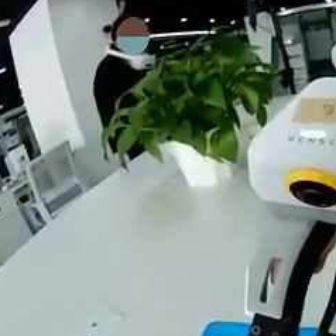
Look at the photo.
Say which is nearer to the lens: the spot at (103, 256) or the spot at (42, 185).
[A] the spot at (42, 185)
[B] the spot at (103, 256)
[B] the spot at (103, 256)

What's the depth of the spot at (230, 90) in this frame?
[A] 57 centimeters
[B] 15 centimeters
[C] 30 centimeters
[D] 110 centimeters
[A] 57 centimeters

What is the distance between the camera and the spot at (268, 180)?
[A] 52 centimeters
[B] 107 centimeters
[C] 12 centimeters
[D] 25 centimeters
[C] 12 centimeters

Order the spot at (141, 293) and the spot at (82, 167) by distance to the camera: which is closest?
[A] the spot at (141, 293)
[B] the spot at (82, 167)
[A] the spot at (141, 293)

What's the camera's distance to the spot at (71, 163)?
[A] 246 centimeters
[B] 508 centimeters
[A] 246 centimeters

How far from the spot at (103, 256) is the spot at (141, 293)?
[A] 4 centimeters
[B] 18 centimeters
[C] 39 centimeters
[D] 8 centimeters
[B] 18 centimeters

